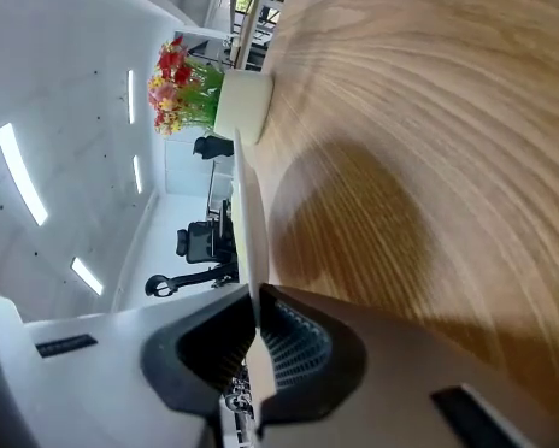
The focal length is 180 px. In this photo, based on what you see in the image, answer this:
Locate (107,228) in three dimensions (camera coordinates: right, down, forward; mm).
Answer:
(-4754, 270, 3852)

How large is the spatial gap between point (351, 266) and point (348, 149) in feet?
0.213

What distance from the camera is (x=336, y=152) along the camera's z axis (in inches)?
4.23

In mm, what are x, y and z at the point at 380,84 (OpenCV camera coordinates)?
(54, -70, 72)

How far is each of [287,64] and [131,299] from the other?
5.422 m

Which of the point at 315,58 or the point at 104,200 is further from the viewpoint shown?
the point at 104,200

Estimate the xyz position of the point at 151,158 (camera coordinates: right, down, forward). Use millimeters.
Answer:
(-4098, -2023, 4731)

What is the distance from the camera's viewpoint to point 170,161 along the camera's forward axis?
16.016ft

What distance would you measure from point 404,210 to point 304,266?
0.085 m

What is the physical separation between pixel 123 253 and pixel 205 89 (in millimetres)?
5486

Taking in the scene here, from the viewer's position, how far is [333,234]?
0.108 metres

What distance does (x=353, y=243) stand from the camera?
0.093 metres

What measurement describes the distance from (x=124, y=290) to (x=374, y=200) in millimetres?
5573

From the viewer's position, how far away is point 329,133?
114 mm

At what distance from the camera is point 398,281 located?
6.8cm

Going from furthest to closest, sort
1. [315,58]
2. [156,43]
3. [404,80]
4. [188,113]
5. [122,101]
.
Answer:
[122,101] > [156,43] > [188,113] > [315,58] > [404,80]

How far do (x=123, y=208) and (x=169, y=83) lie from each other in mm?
6436

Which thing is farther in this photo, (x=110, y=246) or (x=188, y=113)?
(x=110, y=246)

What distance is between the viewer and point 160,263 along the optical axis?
4.404 metres

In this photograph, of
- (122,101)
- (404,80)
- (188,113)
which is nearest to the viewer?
(404,80)

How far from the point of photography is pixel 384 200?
76mm

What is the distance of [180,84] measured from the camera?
0.171 metres

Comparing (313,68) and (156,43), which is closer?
(313,68)
